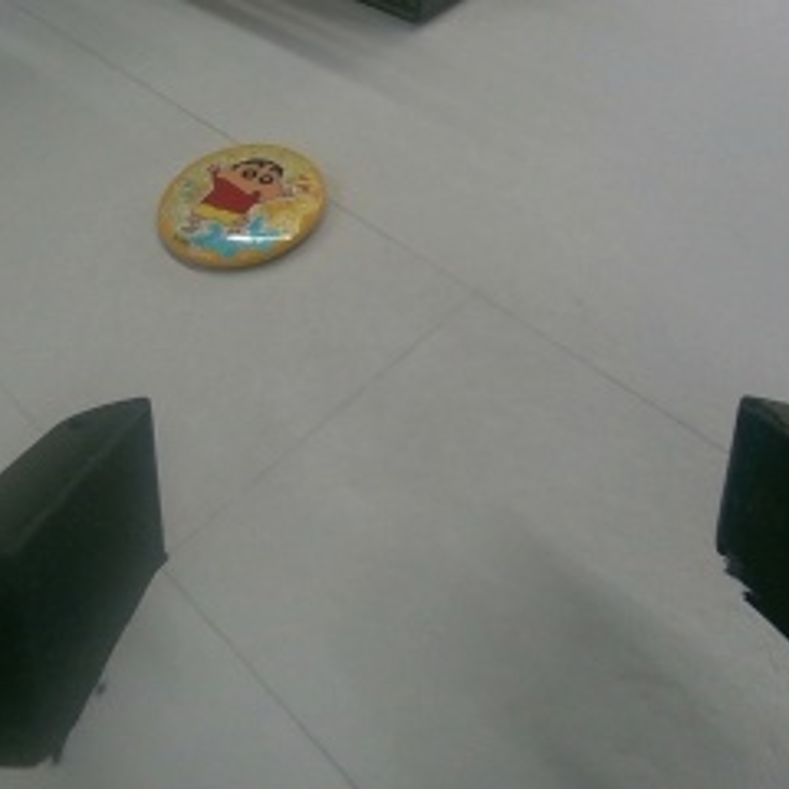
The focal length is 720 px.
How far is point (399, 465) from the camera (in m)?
0.145
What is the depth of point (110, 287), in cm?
17.7
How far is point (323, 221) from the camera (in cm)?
18.6
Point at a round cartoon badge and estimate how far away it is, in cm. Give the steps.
Position in the image: (241, 205)
Endpoints: (159, 207), (323, 207)
Apparent size = 323 - 159 = 164 px
Physical size: about 4.3 cm
Depth = focal length * physical size / apparent size = 720 * 4.3 / 164 = 18.9 cm
